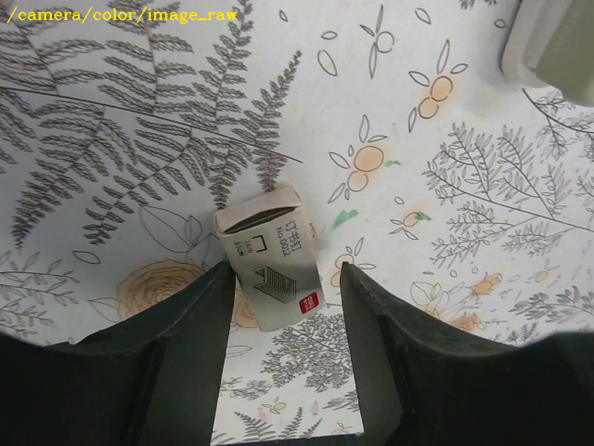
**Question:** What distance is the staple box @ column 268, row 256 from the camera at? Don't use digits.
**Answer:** Fourteen centimetres

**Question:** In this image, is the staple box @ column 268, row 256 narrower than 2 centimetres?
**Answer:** No

